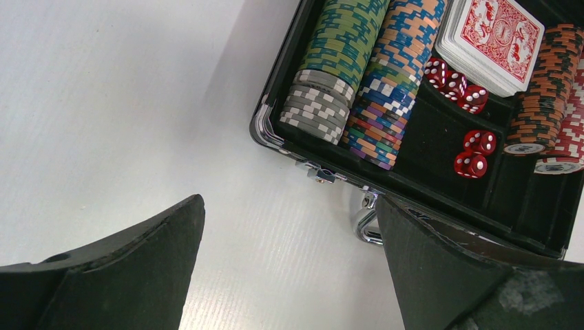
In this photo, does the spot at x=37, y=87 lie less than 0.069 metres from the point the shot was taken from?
No

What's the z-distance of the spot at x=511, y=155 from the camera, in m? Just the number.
0.258

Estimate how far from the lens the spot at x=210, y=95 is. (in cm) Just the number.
18.8

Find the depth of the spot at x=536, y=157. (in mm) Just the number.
258

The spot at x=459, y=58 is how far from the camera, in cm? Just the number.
22.6

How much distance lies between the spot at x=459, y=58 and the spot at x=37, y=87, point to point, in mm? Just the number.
276

